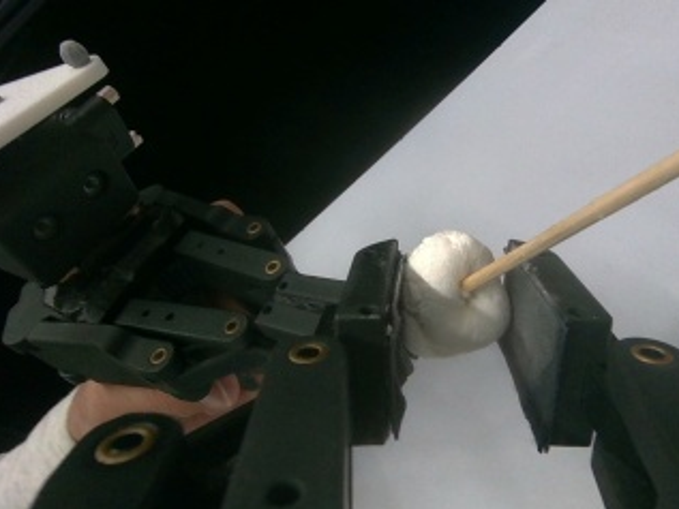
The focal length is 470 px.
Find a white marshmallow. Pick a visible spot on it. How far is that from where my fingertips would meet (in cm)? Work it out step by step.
Where the fingertips would meet: at (443, 283), depth ≈ 11.2 cm
White marshmallow: at (455, 321), depth ≈ 9.7 cm
Forward = object depth − fingertip depth = 9.7 − 11.2 = -1.5 cm
Right of the fingertips ≈ 0.1 cm
Down from the fingertips ≈ 0.7 cm
Straight-line distance = √(forward² + right² + down²) = √((-1.5)² + 0.1² + 0.7²) = 1.7 cm
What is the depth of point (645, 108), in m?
0.270
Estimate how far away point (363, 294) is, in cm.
8.1
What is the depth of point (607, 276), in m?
0.219
